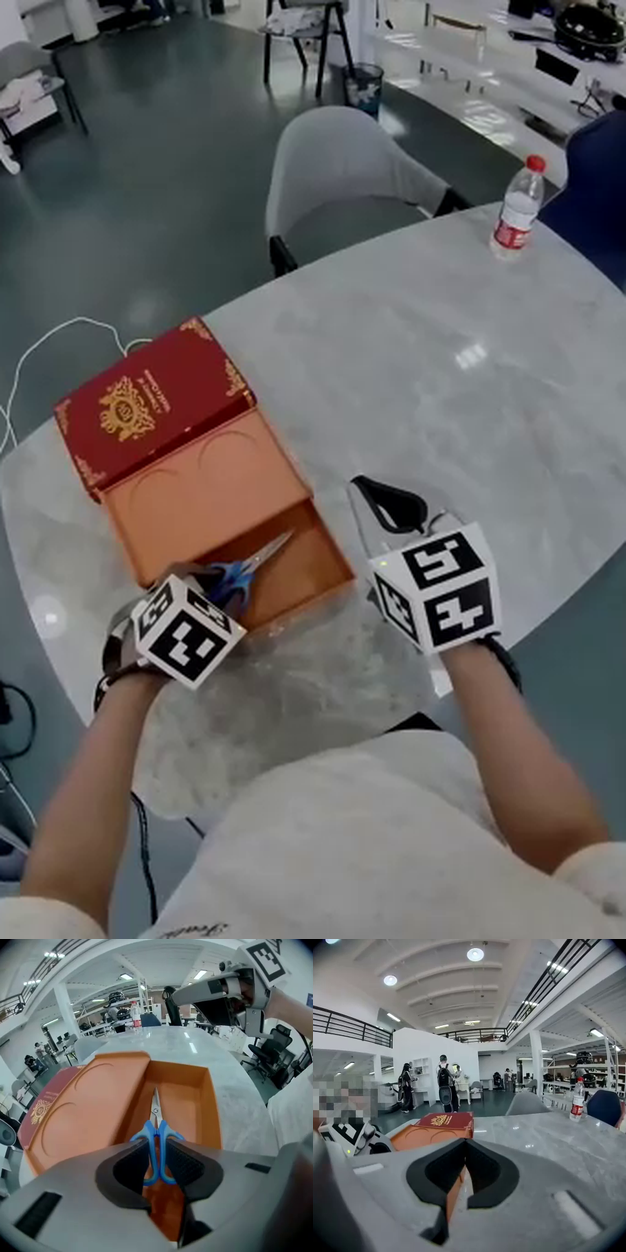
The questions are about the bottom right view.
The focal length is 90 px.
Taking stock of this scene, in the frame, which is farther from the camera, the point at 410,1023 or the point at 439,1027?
the point at 439,1027

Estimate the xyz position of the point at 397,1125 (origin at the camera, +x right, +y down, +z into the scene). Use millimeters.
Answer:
(-1816, 766, 1929)

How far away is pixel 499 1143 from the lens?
31.8 centimetres

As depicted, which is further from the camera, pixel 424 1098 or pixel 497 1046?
pixel 497 1046

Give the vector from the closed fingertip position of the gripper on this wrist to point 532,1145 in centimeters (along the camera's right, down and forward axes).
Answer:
(23.4, 12.8, 16.6)

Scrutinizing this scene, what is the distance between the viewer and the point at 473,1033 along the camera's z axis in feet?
15.11

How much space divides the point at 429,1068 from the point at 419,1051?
86.4 cm

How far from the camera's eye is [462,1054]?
328.1 cm

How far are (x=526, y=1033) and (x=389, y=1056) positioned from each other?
18.588 feet

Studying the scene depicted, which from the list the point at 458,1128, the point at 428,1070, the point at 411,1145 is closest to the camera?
the point at 411,1145

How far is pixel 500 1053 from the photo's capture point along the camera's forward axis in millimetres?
5075

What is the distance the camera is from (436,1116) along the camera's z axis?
1.596ft

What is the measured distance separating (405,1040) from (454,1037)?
2.77 meters

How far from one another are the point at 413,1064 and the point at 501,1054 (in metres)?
4.71

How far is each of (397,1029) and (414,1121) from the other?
21.791 ft

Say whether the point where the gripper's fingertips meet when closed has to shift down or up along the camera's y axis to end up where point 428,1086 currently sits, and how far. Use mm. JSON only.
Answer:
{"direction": "up", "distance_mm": 423}

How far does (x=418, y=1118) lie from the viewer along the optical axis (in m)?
2.35

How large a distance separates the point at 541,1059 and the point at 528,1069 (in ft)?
10.83

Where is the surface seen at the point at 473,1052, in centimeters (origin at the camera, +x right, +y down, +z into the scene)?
(17.8, -162.4, 327.7)

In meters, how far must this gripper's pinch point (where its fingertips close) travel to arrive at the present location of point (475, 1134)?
0.31

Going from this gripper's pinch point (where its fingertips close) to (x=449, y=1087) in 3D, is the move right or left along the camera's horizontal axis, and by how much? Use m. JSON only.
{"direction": "left", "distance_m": 0.481}

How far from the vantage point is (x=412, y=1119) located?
89.94 inches

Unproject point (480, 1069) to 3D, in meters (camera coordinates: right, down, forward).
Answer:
(0.669, -1.531, 5.295)

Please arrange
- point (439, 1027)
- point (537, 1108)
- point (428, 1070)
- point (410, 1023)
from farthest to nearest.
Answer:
point (439, 1027)
point (410, 1023)
point (428, 1070)
point (537, 1108)

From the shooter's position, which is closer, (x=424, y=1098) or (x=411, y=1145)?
(x=411, y=1145)

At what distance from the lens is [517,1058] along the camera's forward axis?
508.8cm

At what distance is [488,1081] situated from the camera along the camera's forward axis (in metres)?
5.42
